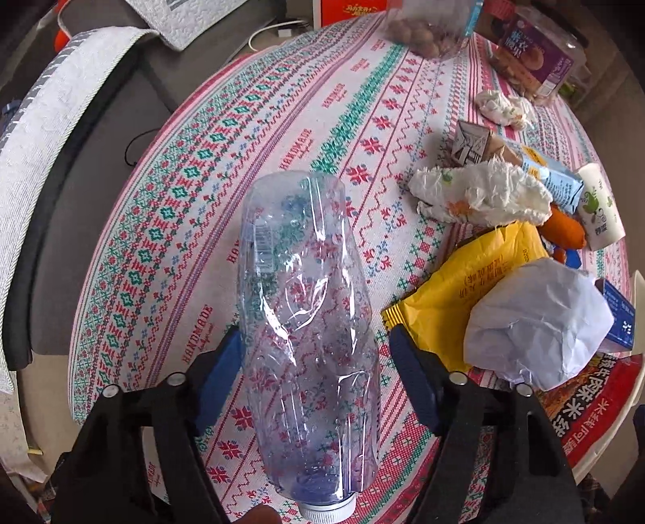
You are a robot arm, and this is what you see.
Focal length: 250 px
Q1. Of the crushed bottle at pixel [311, 343] and the yellow wrapper at pixel [464, 290], which is a longer way from the camera?
A1. The yellow wrapper

Q2. please estimate depth for pixel [200, 310]
[millimetres] No need to be exact.
A2. Approximately 143 mm

Q3. how far between the patterned tablecloth at pixel [242, 169] and the yellow wrapper at pixel [464, 290]
[millimetres] No need to be exact.
A3. Approximately 167 mm

Q4. Out of the torn tissue at pixel [480, 198] and the patterned tablecloth at pixel [242, 169], which is closer in?
A4. The torn tissue

Q5. How far apart are the crushed bottle at pixel [311, 343] and pixel [300, 136] in real space, point to point, in millimetres? No need to be exact.
A5. Approximately 148 mm

